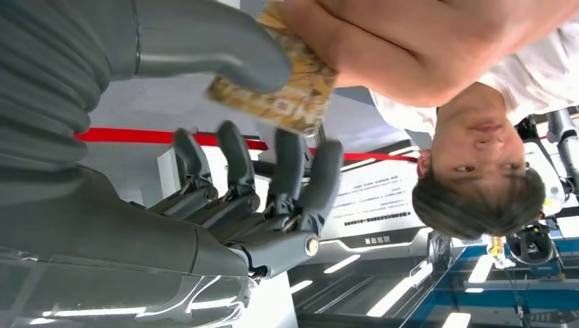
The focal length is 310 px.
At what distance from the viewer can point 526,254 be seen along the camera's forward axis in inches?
64.91

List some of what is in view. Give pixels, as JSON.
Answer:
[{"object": "card", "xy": [300, 102]}]

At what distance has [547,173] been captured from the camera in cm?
158.5
